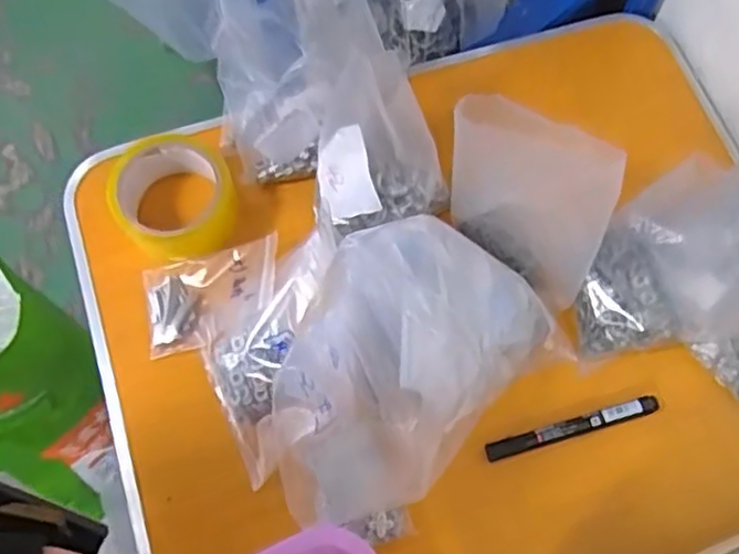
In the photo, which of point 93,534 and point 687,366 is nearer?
point 93,534

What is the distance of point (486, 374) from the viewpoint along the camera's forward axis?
52.3 centimetres

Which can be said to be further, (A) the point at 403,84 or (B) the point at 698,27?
(B) the point at 698,27

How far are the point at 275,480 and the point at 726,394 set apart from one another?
37.1 cm

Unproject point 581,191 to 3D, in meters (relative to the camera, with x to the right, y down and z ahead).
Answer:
(0.149, -0.060, 0.500)

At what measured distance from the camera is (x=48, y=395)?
0.81m

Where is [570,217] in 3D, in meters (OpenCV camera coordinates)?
(0.149, -0.044, 0.526)

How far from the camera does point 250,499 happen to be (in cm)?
55.8

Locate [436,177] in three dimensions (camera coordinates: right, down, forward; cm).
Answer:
(5.5, -8.2, 58.5)

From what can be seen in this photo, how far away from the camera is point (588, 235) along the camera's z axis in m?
0.53

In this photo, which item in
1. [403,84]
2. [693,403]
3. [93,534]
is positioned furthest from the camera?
[693,403]

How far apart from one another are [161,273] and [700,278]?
0.43 metres

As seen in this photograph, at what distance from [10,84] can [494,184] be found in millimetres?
1256

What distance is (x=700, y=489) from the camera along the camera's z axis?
55.6 centimetres

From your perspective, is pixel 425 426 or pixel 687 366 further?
pixel 687 366

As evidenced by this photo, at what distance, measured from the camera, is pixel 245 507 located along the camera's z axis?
0.56m

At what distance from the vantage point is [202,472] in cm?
56.3

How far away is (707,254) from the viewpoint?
54.1 centimetres

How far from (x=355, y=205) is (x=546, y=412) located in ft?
0.76

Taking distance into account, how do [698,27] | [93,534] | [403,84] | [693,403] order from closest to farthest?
[93,534] → [403,84] → [693,403] → [698,27]

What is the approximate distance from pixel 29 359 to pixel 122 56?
89.9 cm

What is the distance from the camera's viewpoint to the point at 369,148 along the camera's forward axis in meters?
0.59

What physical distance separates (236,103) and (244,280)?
0.486 feet
